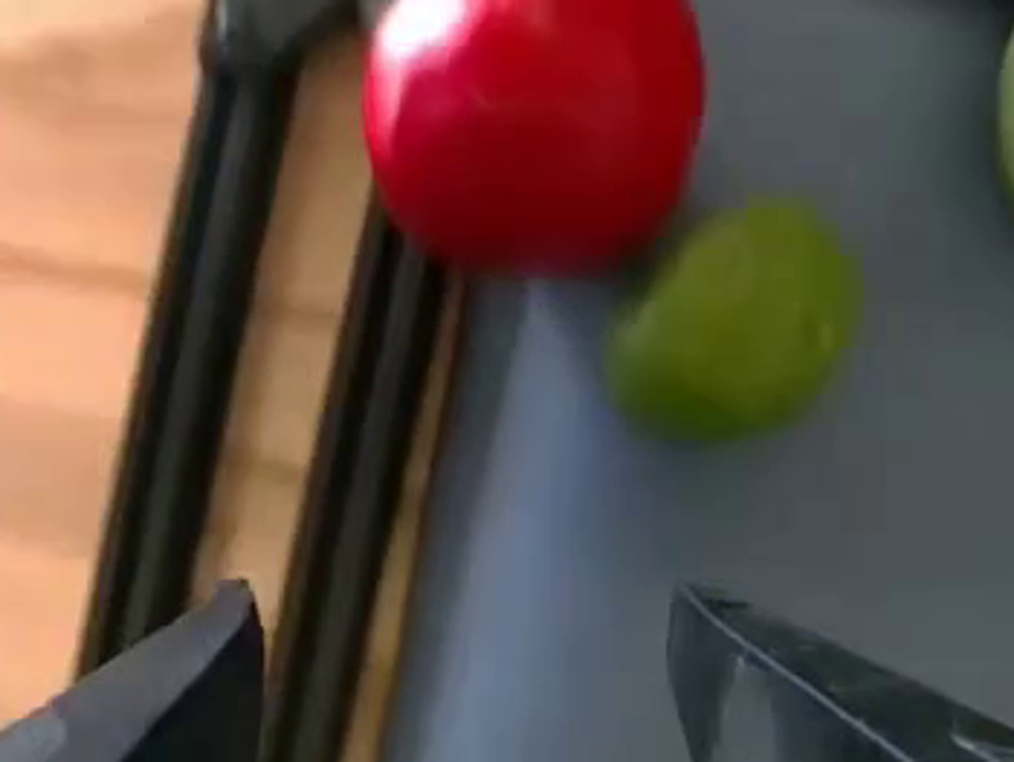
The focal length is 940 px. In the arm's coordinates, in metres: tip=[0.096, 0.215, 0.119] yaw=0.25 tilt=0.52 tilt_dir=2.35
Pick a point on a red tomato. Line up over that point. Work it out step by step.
Red tomato: pixel (534, 79)
Spot straight below the gripper: (571, 586)
Offset right in the image ≈ 0.002 m
Offset up in the image ≈ 0.093 m
Image right, in the arm's axes = (cos(yaw), sin(yaw)) = (cos(0.25), sin(0.25)) = (0.969, 0.247)
Image up, in the arm's axes = (-sin(yaw), cos(yaw)) = (-0.247, 0.969)
Move = offset right × image right + offset up × image up = 0.002 × (0.969, 0.247) + 0.093 × (-0.247, 0.969) = (-0.021, 0.091) m
Target = tip + move = (0.096, 0.215) + (-0.021, 0.091) = (0.075, 0.306) m
Length of the move = √((-0.021)² + 0.091²) = 0.093 m
Already lined up (within 0.02 m)? 0.093 ≥ 0.02, so no
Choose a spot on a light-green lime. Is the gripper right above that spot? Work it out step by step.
Light-green lime: pixel (728, 346)
Spot straight below the gripper: (571, 586)
Offset right in the image ≈ 0.035 m
Offset up in the image ≈ 0.047 m
Image right, in the arm's axes = (cos(yaw), sin(yaw)) = (cos(0.25), sin(0.25)) = (0.969, 0.247)
Image up, in the arm's axes = (-sin(yaw), cos(yaw)) = (-0.247, 0.969)
Move = offset right × image right + offset up × image up = 0.035 × (0.969, 0.247) + 0.047 × (-0.247, 0.969) = (0.022, 0.054) m
Target = tip + move = (0.096, 0.215) + (0.022, 0.054) = (0.118, 0.269) m
Length of the move = √(0.022² + 0.054²) = 0.058 m
Lined up (within 0.02 m)? 0.058 ≥ 0.02, so no
